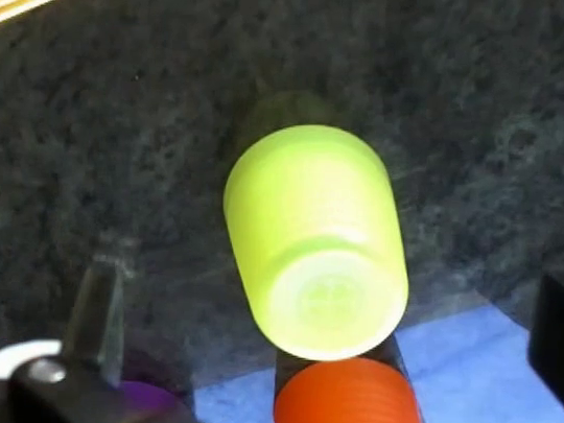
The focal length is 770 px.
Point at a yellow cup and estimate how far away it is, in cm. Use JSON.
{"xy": [311, 208], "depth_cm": 28.0}
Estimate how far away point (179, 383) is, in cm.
40.2
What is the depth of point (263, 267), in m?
0.28
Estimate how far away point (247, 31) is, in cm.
31.7
